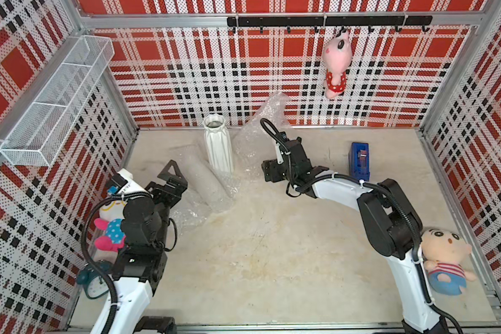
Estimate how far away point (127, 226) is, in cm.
55.1
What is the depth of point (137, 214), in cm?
56.7
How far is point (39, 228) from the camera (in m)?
0.771
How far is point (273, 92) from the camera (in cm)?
116.9
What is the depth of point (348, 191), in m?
0.657
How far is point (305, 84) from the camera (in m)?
1.139
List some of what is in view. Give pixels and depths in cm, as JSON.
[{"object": "tall white ribbed vase", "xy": [217, 141], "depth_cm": 94.2}, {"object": "black hook rail", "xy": [399, 21], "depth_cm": 90.5}, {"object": "pink hanging plush toy", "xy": [337, 49], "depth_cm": 91.7}]
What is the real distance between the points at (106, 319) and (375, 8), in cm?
99.4
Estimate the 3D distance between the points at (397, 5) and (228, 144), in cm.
65.1
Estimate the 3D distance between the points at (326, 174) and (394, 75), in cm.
57.8
